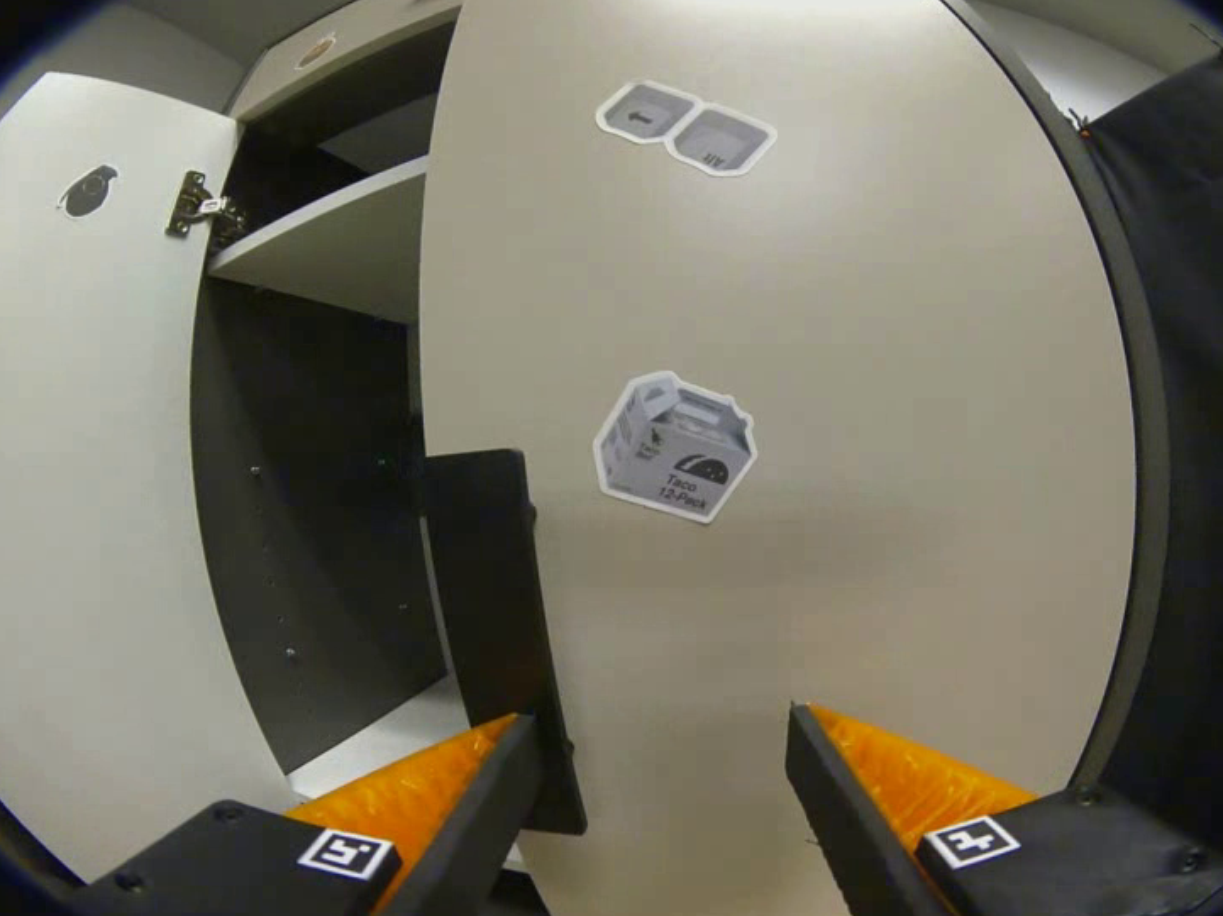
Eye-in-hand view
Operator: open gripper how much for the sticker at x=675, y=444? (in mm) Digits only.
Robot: 42
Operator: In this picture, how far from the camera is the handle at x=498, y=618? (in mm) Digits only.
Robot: 136
